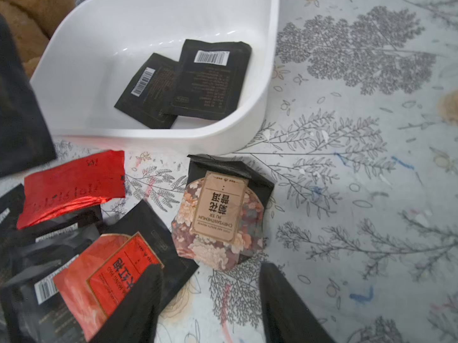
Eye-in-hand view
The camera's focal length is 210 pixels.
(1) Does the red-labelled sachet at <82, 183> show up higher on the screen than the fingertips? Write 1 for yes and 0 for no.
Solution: 1.
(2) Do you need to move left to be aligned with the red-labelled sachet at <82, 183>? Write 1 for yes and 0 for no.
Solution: 1
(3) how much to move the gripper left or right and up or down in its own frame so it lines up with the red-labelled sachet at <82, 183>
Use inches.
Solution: You'd move 4.9 in to the left and 1.0 in down.
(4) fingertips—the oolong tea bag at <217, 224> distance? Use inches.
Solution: That's about 2.8 in.
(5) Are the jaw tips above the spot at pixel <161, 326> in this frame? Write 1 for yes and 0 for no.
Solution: 1.
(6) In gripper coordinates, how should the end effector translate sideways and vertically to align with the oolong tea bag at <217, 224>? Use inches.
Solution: In the end effector's frame, pointing the fingers straight at the oolong tea bag at <217, 224> calls for a shift of 0.1 in to the right and 1.3 in down.
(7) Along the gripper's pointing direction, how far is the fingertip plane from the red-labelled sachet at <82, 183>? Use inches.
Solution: 4.2 in from the fingertips.
